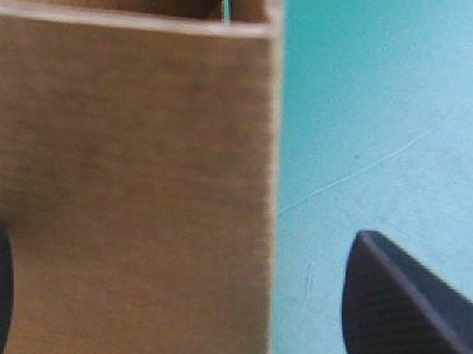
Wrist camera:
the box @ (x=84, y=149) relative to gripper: Left by 1.5 cm, up by 3.3 cm, back by 1.5 cm
